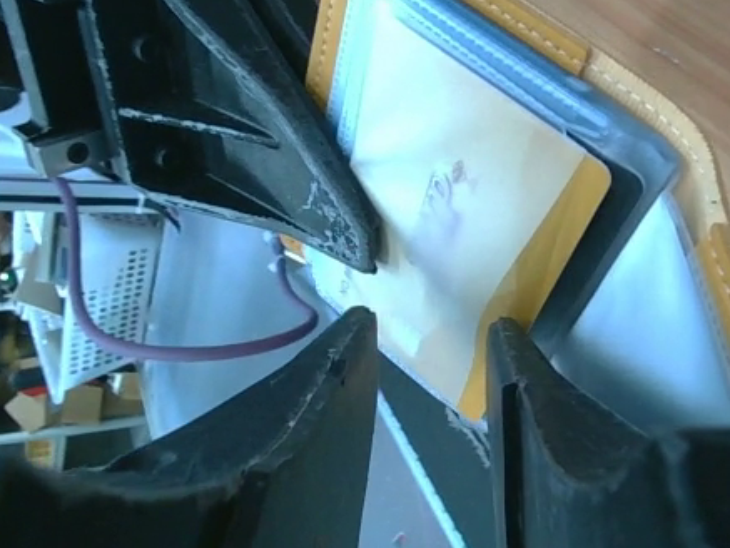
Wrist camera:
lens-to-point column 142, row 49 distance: 18.3 centimeters
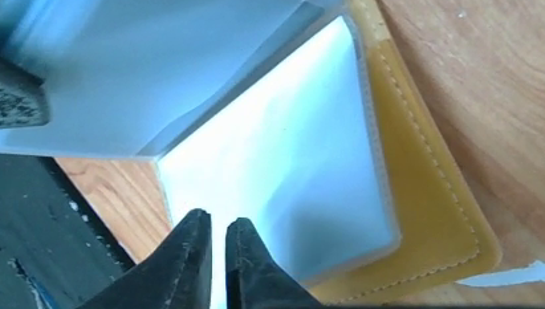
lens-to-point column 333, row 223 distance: 14.0 centimeters
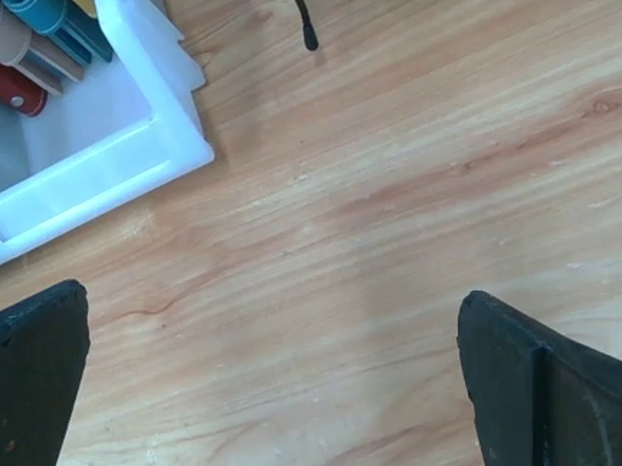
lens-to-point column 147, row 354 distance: 27.4 centimeters
